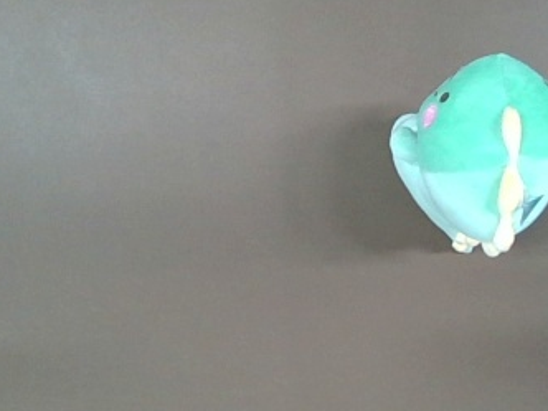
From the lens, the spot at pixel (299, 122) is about 23 in away.
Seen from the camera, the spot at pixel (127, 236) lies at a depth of 24 in.
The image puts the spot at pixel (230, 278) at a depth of 24 in.
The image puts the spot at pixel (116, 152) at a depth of 24 in.
